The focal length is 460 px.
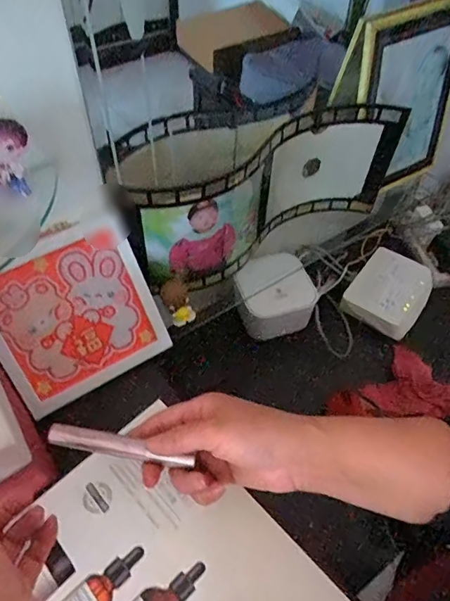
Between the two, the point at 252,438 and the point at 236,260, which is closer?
the point at 252,438

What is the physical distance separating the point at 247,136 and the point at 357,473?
0.474 m

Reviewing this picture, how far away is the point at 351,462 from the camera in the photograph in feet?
0.991

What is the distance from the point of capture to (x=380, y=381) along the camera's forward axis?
2.363ft

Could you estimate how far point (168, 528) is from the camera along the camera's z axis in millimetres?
370

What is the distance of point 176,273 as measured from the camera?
577mm

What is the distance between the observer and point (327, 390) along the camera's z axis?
74.6cm

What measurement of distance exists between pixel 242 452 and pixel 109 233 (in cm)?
30.9

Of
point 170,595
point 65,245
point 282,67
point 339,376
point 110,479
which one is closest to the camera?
point 170,595

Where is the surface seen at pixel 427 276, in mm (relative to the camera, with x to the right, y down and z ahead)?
(384, -46, 865)

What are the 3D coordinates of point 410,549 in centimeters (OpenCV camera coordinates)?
(14.0, 18.8, 34.4)

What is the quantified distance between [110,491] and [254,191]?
37.7 cm

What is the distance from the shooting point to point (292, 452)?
0.304 metres

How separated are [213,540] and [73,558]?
11.1cm

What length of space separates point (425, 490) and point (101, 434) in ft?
0.763

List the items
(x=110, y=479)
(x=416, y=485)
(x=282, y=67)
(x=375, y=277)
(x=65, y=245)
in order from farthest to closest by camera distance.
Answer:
1. (x=282, y=67)
2. (x=375, y=277)
3. (x=65, y=245)
4. (x=110, y=479)
5. (x=416, y=485)

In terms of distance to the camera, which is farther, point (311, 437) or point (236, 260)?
point (236, 260)

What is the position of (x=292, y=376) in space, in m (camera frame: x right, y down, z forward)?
(0.112, 0.126, 0.758)

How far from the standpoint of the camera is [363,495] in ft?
1.016

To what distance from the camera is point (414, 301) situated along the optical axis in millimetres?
804

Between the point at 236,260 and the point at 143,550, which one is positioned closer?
the point at 143,550

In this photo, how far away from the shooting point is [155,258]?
558 mm
